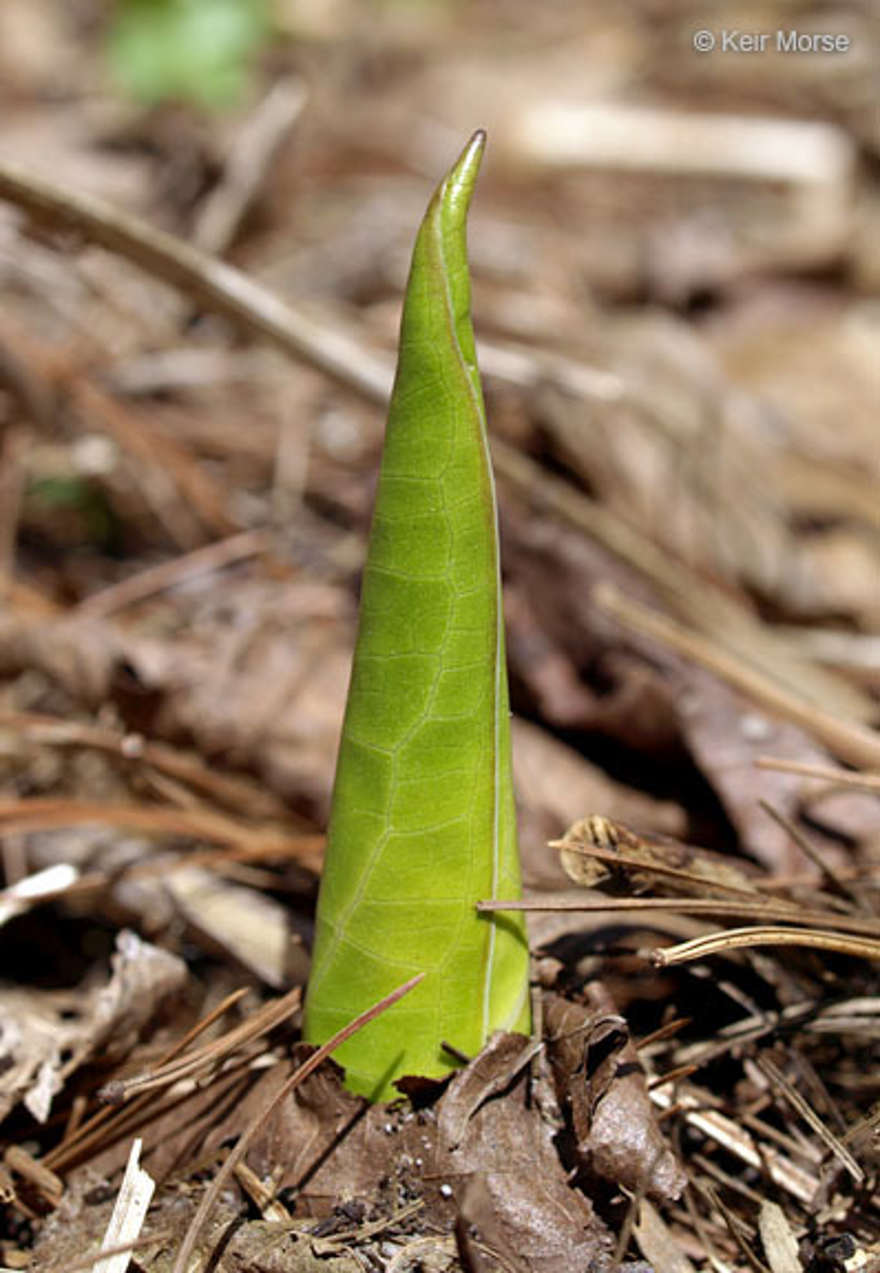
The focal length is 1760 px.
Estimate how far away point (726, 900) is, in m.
0.16
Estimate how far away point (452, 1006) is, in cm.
14.6
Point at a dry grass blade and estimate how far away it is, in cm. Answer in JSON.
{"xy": [204, 1053], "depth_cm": 15.7}
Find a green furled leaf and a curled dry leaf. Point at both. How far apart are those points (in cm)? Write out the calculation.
Green furled leaf: at (425, 717), depth ~ 13.9 cm
Curled dry leaf: at (445, 1159), depth ~ 14.4 cm
Offset across the image ~ 3.7 cm
Depth offset = 14.4 - 13.9 = 0.5 cm
Straight-line distance = sqrt(offset across the image**2 + depth offset**2) = sqrt(3.7**2 + 0.5**2) = 3.7 cm
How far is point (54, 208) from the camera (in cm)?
20.2
